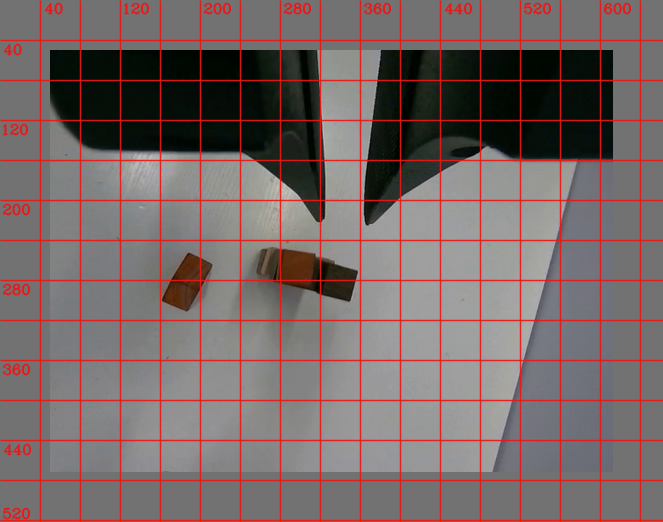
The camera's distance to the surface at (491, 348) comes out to 52.0 cm.
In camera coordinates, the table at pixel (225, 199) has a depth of 39.0 cm.
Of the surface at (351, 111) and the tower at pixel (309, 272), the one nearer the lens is the tower at pixel (309, 272).
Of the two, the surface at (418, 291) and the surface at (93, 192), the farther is the surface at (418, 291).
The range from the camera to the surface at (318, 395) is 43.0 cm.
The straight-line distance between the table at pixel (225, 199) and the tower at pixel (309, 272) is 15.7 cm.
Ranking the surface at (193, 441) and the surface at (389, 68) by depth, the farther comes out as the surface at (193, 441).
